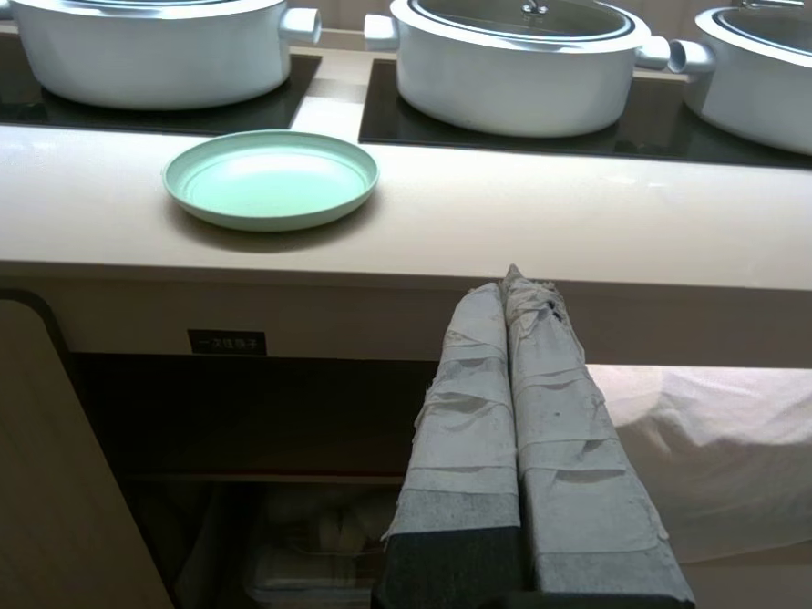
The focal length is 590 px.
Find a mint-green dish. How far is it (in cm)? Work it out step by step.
Pixel: (272, 177)
Endpoints: (163, 180), (377, 180)
Span in pixels = 377 - 163 = 214 px
Real span ~ 19.6 cm
Depth = focal length * real span / span in pixels = 590 * 19.6 / 214 = 54.0 cm
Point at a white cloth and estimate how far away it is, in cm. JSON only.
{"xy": [800, 447], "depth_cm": 80.3}
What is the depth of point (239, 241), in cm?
50.3
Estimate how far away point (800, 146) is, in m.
0.757
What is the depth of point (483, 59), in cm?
66.5
